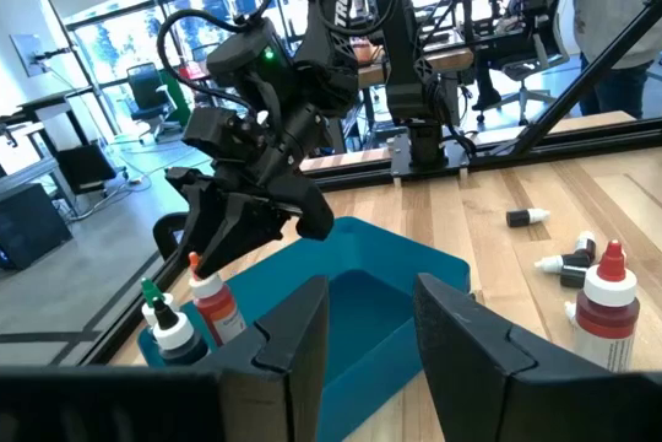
You point straight at the red bottle at [608, 305] after moving 6.2 inches to the right and 2.9 inches down.
The approach depth from the fingertips to the red bottle at [608, 305] is about 4.6 inches.
